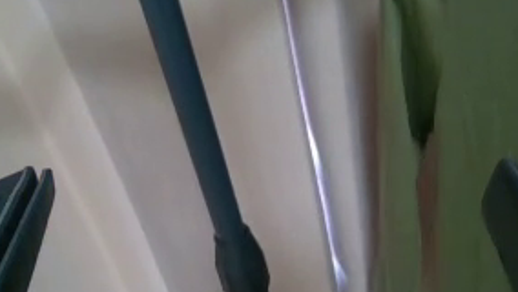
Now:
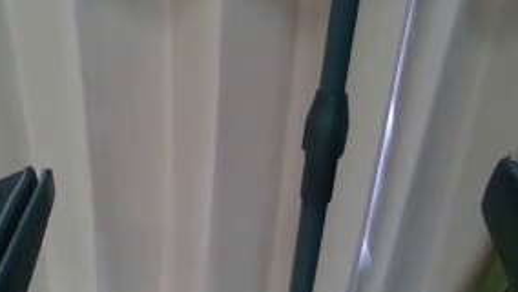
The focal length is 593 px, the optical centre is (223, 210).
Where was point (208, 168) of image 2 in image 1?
[147, 255]
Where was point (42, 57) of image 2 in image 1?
out of view
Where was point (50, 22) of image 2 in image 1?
out of view
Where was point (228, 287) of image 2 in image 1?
out of view
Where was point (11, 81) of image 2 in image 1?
out of view
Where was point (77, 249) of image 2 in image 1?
out of view
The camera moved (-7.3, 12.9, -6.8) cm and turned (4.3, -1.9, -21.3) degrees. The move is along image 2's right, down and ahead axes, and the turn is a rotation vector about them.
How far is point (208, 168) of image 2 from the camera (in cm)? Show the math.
Match in image 1: (147, 255)
Lens distortion: small
Corrected for the turn = (147, 255) rotated by (-4.3, 1.9, 21.3) degrees = (147, 272)
Shift in y = 272 - 168 = 104 px
Pixels from centre = 272 - 210 = 62 px
Depth = (focal length * move down - pixels from centre * move ahead) / shift = (593 * 12.9 - 62 * (-6.8)) / 104 = (7649.7 - (-421.6)) / 104 = 8071.3 / 104 = 77.6 cm
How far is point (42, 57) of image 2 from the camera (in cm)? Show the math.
Match in image 1: out of view, so can't triangulate
Depth ≈ 71.8 cm
